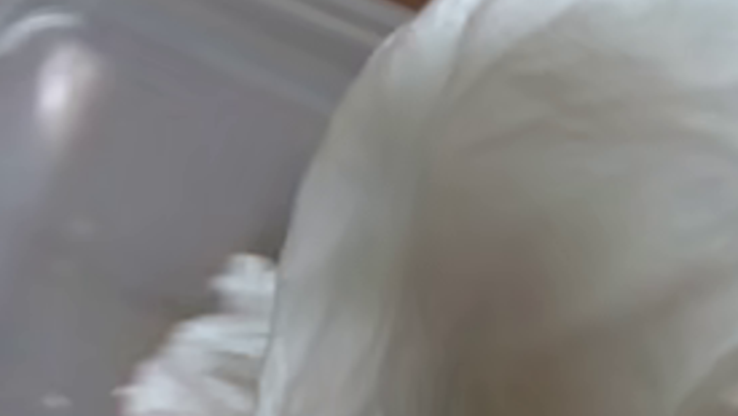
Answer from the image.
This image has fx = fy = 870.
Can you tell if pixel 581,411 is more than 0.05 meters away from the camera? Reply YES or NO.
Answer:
YES.
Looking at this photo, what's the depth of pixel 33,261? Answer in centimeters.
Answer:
35.9 centimeters.
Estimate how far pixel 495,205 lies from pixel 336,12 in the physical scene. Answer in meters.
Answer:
0.154 meters.
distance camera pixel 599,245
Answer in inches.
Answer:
3.9 inches.
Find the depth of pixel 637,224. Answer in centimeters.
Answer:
9.9 centimeters.
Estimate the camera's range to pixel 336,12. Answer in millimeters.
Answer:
246 millimeters.
